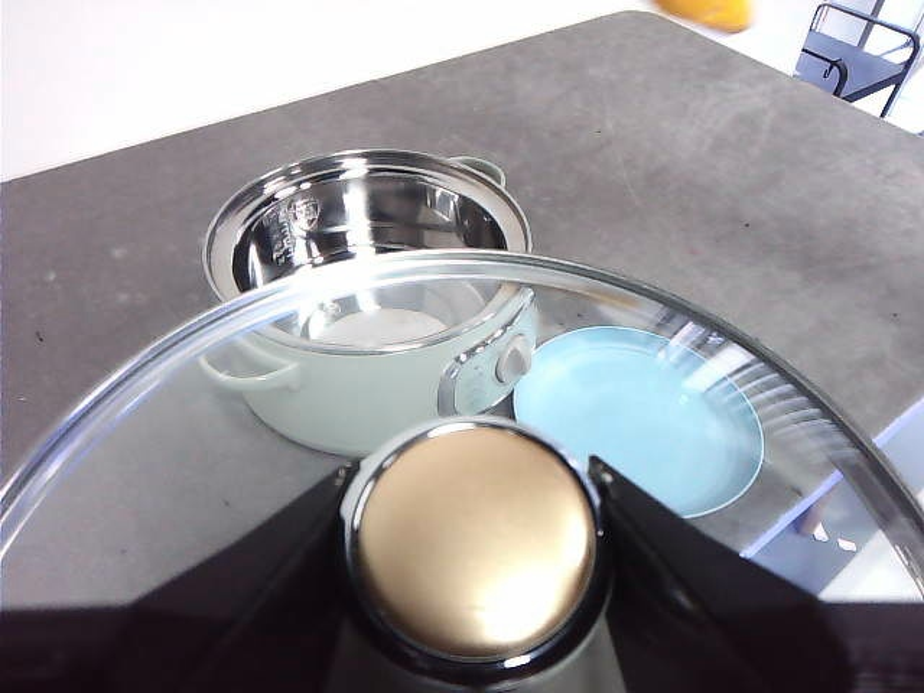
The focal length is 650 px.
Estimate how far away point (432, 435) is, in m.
0.110
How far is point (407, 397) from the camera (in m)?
0.450
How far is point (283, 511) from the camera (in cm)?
10.6
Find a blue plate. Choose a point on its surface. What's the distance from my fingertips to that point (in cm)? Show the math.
Where the fingertips would meet: at (472, 479), depth ≈ 13.3 cm
Blue plate: at (624, 396), depth ≈ 52.8 cm
Forward = object depth - fingertip depth = 52.8 - 13.3 = 39.5 cm
Right of the fingertips ≈ 12.2 cm
Down from the fingertips ≈ 1.3 cm
Total distance = √(forward² + right² + down²) = √(39.5² + 12.2² + 1.3²) = 41.4 cm
